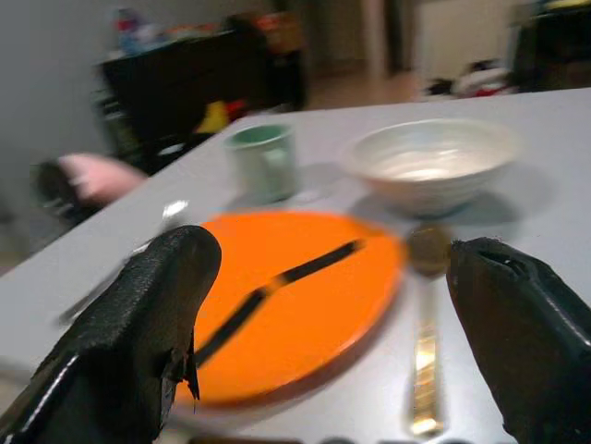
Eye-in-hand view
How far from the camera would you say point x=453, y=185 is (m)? 0.321 meters.
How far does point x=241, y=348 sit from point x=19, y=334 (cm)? 22.6 centimeters.
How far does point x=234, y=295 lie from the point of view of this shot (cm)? 32.8 centimeters.
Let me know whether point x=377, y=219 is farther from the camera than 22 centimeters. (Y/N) Y.
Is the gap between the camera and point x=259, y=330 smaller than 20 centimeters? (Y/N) N.
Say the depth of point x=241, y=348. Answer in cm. 27.4 centimeters.
